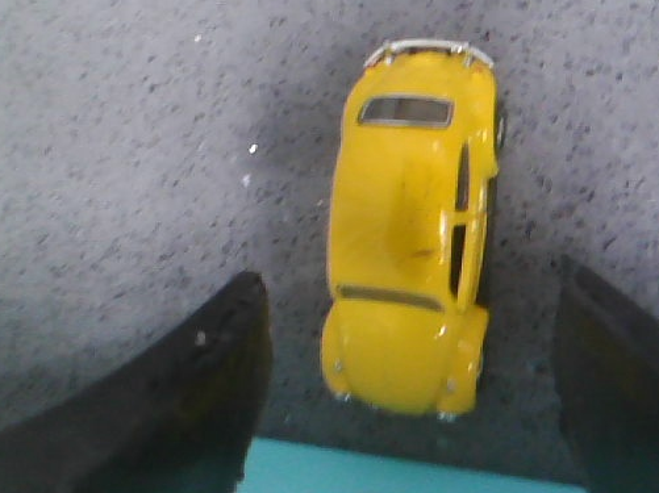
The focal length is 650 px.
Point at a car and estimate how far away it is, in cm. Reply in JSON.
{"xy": [424, 120], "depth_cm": 17.0}
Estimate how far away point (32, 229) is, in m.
0.245
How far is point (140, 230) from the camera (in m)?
0.231
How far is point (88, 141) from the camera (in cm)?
23.9
